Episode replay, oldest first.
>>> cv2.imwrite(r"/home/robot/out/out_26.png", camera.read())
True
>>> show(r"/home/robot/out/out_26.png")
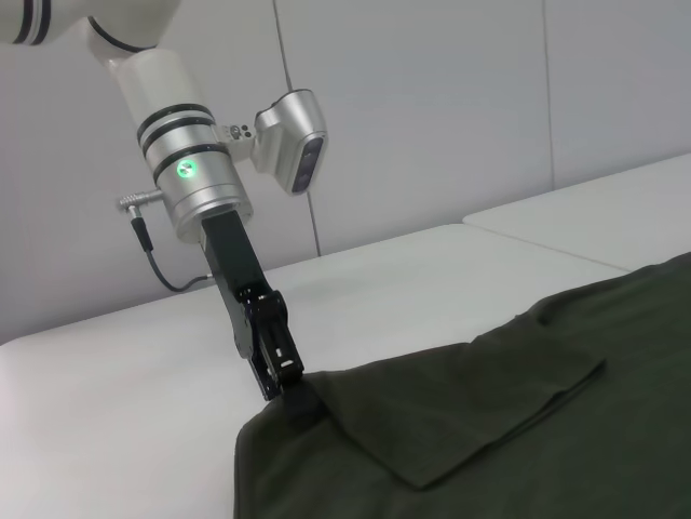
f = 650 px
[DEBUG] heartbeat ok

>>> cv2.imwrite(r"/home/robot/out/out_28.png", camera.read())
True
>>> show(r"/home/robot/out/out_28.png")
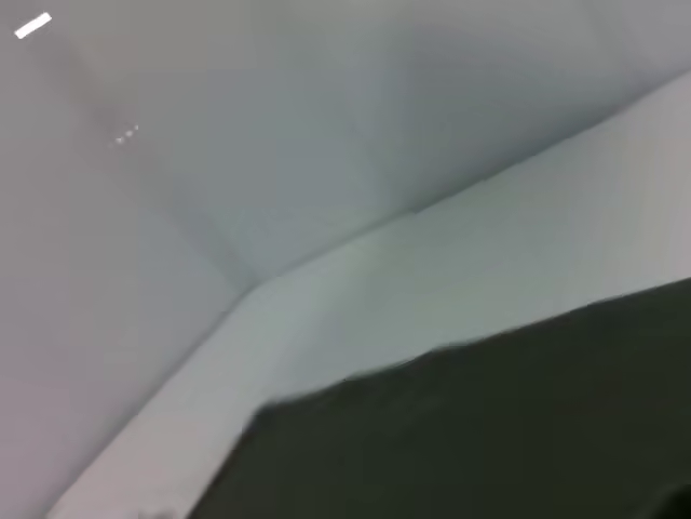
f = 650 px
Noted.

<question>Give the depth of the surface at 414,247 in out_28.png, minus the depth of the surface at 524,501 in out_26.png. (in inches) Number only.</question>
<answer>22.8</answer>
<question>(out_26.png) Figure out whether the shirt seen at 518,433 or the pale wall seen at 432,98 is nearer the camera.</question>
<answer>shirt</answer>
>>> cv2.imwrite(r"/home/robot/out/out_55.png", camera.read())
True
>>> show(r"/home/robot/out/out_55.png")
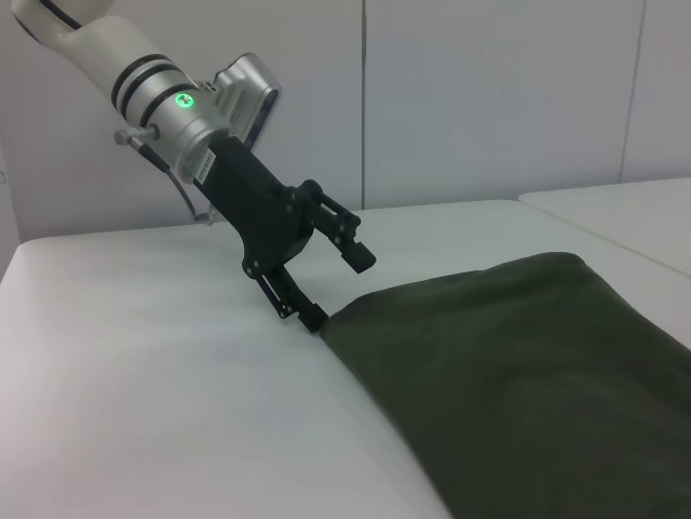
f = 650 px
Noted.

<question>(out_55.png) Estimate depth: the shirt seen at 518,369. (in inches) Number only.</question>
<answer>16.5</answer>
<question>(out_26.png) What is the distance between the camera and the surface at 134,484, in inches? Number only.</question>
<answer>16.4</answer>
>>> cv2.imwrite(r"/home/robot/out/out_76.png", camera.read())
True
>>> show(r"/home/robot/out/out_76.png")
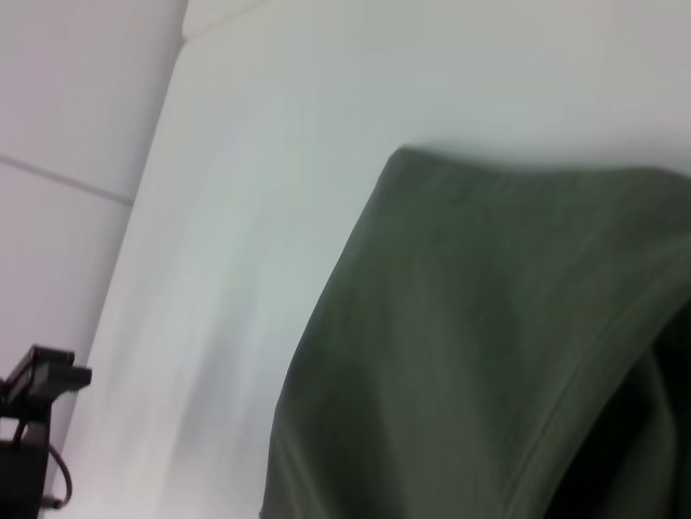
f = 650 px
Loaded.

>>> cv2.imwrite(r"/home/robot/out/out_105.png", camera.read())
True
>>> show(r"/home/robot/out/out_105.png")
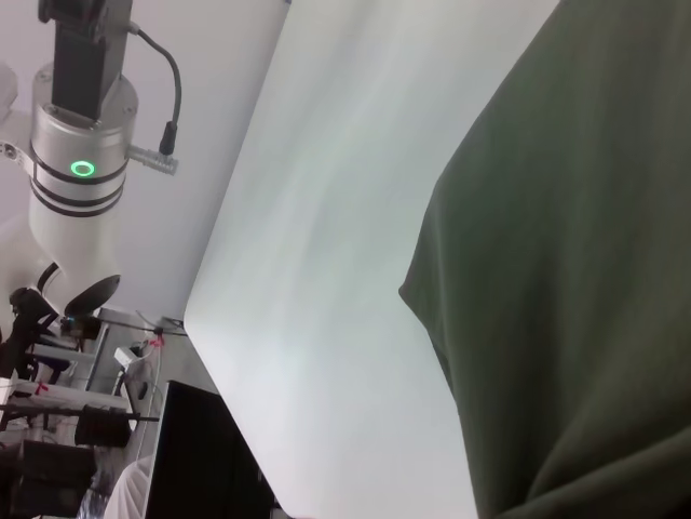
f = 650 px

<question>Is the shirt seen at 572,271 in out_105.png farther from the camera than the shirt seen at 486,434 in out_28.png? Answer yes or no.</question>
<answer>no</answer>
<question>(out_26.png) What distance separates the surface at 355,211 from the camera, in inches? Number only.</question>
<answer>35.0</answer>
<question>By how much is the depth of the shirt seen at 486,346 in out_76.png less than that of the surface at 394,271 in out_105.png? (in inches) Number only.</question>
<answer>4.4</answer>
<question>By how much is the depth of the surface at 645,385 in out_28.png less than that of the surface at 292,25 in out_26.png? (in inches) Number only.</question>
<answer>16.6</answer>
